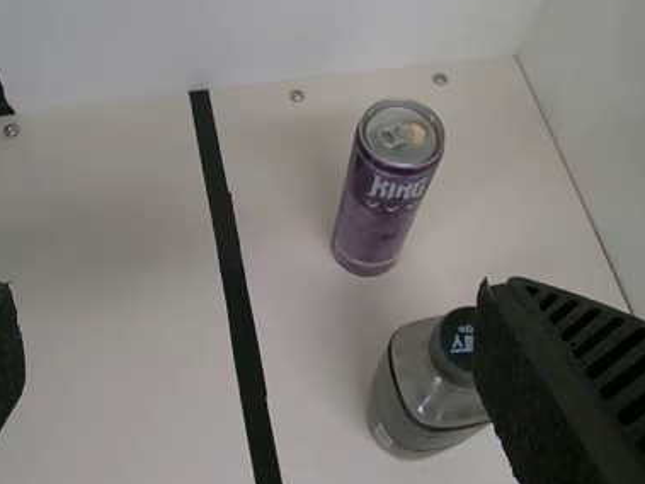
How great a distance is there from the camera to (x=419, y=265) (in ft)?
1.80

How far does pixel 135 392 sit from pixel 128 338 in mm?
43

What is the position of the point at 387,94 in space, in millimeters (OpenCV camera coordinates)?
(60, -137, 632)

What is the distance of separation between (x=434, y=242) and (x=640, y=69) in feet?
0.65

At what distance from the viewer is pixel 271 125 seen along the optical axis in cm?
60.4

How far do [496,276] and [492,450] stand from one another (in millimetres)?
141

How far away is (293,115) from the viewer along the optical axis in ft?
2.00

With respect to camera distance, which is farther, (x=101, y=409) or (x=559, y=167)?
(x=559, y=167)

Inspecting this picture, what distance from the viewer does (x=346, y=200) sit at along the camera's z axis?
47.6 centimetres

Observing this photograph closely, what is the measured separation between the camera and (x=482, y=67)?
65.8 centimetres

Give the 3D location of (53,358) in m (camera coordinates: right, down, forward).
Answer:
(-0.199, 0.086, 0.484)

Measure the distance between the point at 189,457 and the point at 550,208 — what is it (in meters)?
0.36

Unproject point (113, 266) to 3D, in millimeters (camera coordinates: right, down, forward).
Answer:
(-166, 20, 523)

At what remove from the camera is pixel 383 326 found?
521mm

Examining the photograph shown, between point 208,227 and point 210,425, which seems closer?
point 210,425

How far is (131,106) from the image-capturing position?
1.966 ft

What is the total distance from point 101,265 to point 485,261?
0.31m

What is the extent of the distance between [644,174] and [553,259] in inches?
3.84

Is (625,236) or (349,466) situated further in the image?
(625,236)

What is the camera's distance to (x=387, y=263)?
526 millimetres

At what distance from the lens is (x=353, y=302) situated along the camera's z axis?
0.53 m
